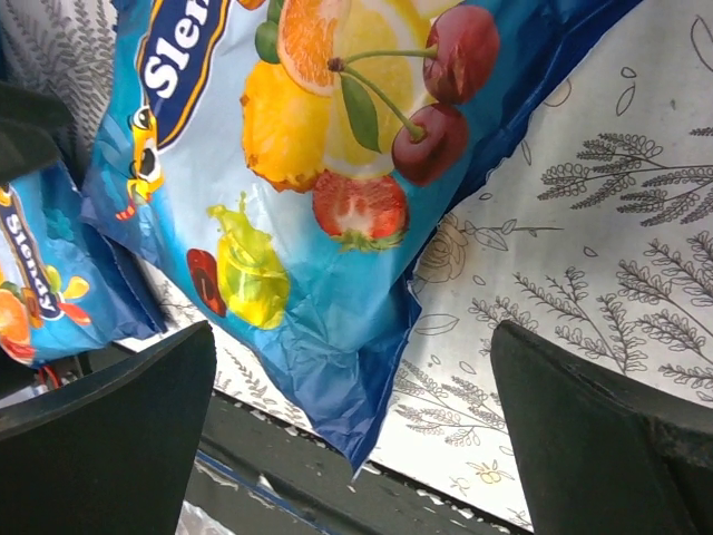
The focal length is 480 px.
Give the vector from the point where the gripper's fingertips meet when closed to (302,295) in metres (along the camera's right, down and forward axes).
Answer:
(-0.017, -0.010, 0.013)

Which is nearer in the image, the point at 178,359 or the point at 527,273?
the point at 178,359

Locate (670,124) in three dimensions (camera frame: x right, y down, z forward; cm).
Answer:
(8.1, -3.7, 12.4)

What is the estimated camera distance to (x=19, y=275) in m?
0.31

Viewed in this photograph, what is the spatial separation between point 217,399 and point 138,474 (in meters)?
0.21

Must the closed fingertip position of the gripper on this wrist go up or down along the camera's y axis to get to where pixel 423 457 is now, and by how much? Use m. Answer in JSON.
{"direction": "down", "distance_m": 0.064}

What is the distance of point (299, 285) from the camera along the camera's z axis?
0.16 meters

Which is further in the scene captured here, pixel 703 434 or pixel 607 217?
pixel 607 217

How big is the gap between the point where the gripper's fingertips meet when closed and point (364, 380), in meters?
0.03

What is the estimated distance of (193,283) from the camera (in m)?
0.19

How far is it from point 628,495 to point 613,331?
85 mm

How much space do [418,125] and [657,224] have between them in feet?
0.24

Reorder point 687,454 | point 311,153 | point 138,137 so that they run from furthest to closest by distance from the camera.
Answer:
point 138,137 > point 311,153 > point 687,454

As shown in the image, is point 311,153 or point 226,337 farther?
point 226,337

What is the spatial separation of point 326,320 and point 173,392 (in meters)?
0.06

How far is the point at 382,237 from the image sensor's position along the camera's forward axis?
136mm

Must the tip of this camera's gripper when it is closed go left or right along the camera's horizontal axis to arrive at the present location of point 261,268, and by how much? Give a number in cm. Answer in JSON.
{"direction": "left", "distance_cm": 3.1}

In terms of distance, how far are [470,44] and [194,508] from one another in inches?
14.65

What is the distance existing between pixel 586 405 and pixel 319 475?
0.20 metres

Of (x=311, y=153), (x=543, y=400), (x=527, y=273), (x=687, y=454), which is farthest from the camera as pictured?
(x=527, y=273)

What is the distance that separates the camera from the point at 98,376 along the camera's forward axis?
0.10 m

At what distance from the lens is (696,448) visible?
0.06 m

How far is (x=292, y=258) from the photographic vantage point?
156 millimetres

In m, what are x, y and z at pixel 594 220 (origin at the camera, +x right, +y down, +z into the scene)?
(0.070, -0.014, 0.141)

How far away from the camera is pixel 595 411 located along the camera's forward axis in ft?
0.28

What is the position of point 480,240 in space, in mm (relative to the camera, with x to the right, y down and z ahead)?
(42, -9, 163)

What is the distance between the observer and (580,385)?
9.2 centimetres
